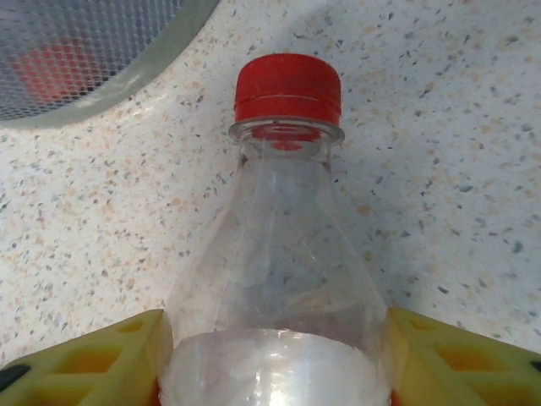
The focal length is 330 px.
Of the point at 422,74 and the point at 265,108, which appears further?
the point at 422,74

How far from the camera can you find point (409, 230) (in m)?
0.120

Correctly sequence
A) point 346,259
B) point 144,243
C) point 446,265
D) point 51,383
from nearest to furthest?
point 51,383
point 346,259
point 446,265
point 144,243

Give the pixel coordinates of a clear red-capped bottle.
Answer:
[279, 254]

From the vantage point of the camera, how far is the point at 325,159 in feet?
0.291

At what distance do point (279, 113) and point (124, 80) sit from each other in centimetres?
8.7

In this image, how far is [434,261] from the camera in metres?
0.117

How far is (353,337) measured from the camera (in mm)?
71

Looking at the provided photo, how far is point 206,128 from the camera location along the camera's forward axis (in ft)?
0.457

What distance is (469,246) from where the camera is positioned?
115mm

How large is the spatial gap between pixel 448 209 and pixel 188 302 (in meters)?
0.094

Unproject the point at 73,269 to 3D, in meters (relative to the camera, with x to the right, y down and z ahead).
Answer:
(-0.090, 0.029, 0.149)

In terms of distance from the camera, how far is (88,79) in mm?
127

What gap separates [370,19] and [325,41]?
0.062 ft

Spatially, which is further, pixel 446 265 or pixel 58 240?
pixel 58 240

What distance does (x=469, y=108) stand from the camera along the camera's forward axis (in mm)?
118

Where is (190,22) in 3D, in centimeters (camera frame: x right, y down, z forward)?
(-3.3, -7.5, 13.4)
